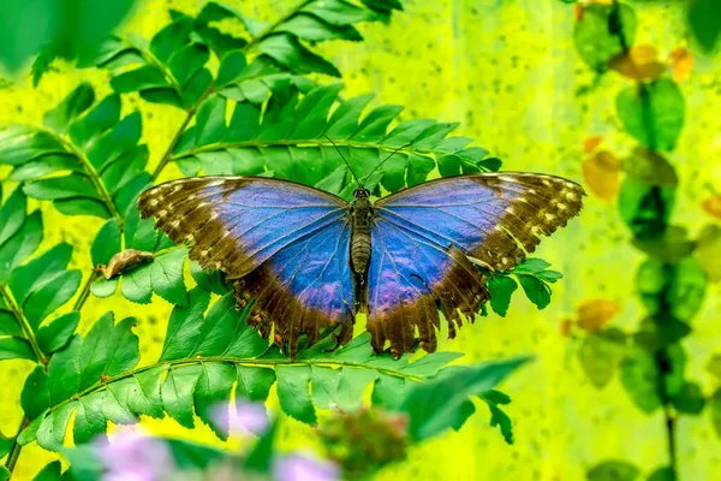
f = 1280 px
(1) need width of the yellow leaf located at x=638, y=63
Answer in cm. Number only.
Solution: 1.4
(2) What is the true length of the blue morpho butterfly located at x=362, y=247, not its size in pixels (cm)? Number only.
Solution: 11.6
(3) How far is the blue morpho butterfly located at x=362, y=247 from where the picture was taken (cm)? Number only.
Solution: 34.1
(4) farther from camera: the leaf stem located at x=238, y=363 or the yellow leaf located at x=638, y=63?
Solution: yellow leaf
